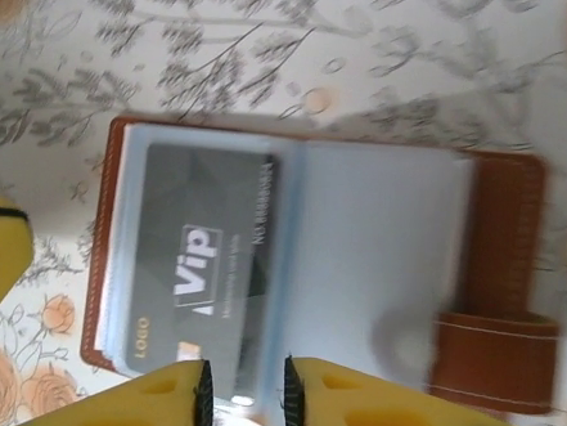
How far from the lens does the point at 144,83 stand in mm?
201

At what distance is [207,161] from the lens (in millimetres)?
175

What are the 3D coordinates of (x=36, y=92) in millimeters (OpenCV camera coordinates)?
(-114, -56, 221)

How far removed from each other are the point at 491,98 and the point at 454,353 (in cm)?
7.9

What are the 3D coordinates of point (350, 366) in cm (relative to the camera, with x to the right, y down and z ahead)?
(1.9, 4.5, 15.1)

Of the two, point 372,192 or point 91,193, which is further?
point 91,193

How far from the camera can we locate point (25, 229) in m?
0.156

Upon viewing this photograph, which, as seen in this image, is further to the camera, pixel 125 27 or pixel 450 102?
pixel 125 27

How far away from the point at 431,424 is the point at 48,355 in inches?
7.84

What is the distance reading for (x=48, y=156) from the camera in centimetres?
21.9

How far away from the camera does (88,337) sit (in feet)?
0.683

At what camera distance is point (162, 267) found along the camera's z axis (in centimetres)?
18.3

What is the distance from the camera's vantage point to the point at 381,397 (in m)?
0.076

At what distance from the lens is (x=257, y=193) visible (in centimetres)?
16.9

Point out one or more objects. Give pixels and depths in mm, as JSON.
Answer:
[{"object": "card holder", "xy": [503, 255], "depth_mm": 153}, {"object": "grey credit card", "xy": [201, 255], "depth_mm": 177}]

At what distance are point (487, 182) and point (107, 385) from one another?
0.167m

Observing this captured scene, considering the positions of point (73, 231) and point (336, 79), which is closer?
point (336, 79)

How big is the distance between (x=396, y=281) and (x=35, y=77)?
185mm
